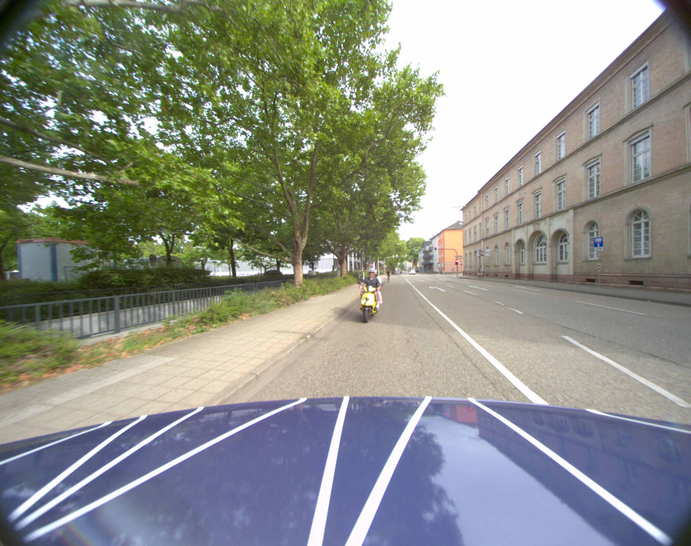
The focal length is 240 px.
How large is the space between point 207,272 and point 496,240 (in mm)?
34459

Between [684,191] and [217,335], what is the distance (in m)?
20.6

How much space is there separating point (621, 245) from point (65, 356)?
23904 millimetres

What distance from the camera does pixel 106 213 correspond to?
30.5 ft

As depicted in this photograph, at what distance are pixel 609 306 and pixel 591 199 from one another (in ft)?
40.8

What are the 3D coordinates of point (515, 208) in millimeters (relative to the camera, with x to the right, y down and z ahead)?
(19174, -7634, 27533)

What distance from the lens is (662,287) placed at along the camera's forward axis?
40.6 feet

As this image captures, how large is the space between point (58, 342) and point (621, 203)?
24.3m

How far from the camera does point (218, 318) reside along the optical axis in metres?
6.62

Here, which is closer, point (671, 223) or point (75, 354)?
point (75, 354)

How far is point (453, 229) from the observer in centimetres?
6579

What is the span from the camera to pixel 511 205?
2857cm

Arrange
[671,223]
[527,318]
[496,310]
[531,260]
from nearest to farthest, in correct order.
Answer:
1. [527,318]
2. [496,310]
3. [671,223]
4. [531,260]

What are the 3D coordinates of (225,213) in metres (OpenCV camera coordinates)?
(-3.56, -1.82, 7.10)

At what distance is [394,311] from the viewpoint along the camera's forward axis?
10.1 meters

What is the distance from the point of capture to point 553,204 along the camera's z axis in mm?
20963

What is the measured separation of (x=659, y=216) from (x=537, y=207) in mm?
11936

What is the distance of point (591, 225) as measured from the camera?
675 inches

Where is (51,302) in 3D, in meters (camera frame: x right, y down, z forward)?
(-10.49, 0.96, 8.61)

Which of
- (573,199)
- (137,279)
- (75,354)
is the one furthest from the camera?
(573,199)

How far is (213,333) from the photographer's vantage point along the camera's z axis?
245 inches

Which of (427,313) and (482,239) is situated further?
(482,239)
